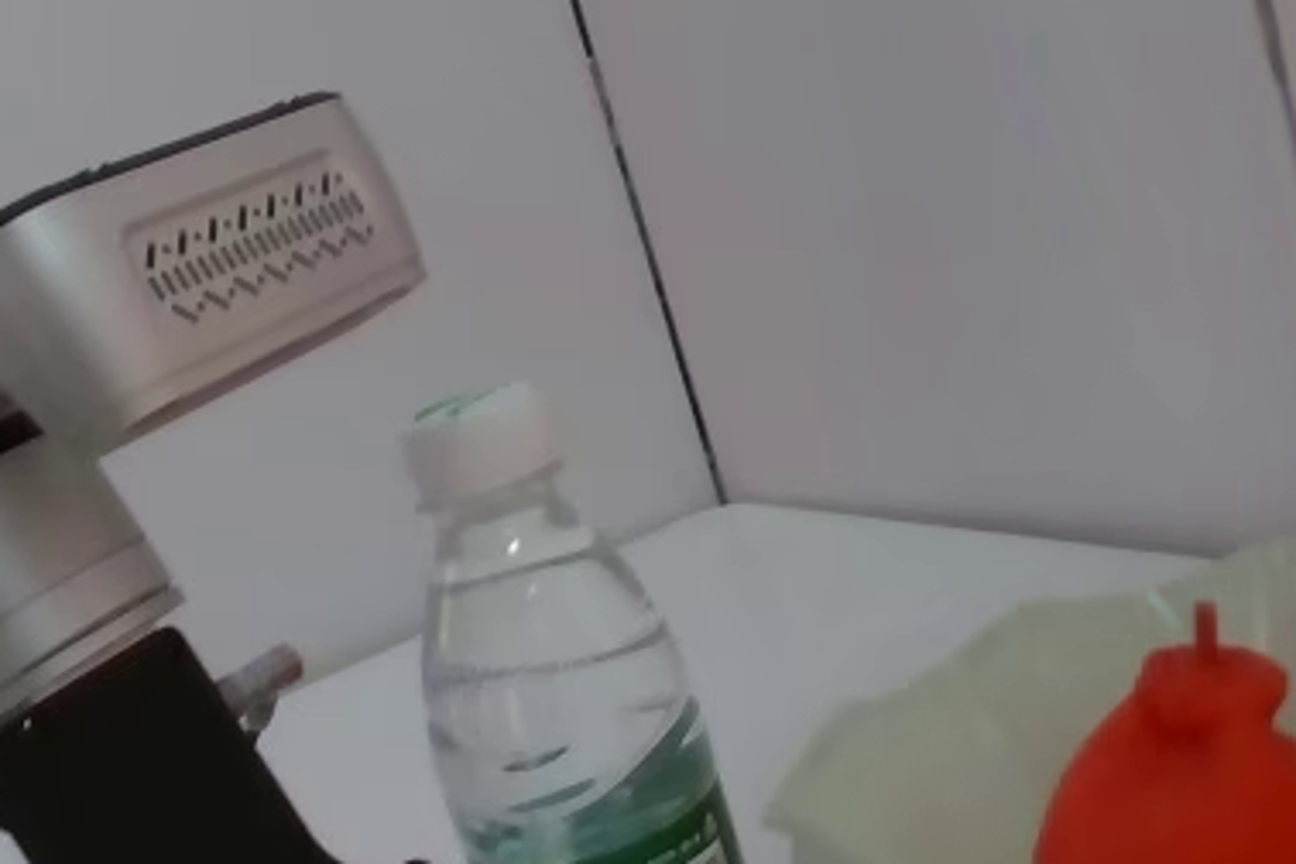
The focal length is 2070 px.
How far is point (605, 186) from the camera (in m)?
1.010
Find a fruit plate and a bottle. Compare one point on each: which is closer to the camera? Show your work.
Fruit plate: at (910, 807), depth ≈ 53.2 cm
Bottle: at (574, 766), depth ≈ 44.6 cm
Depths: 44.6 < 53.2
Closer to the camera: bottle
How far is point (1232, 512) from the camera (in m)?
0.753
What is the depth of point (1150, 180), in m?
0.724
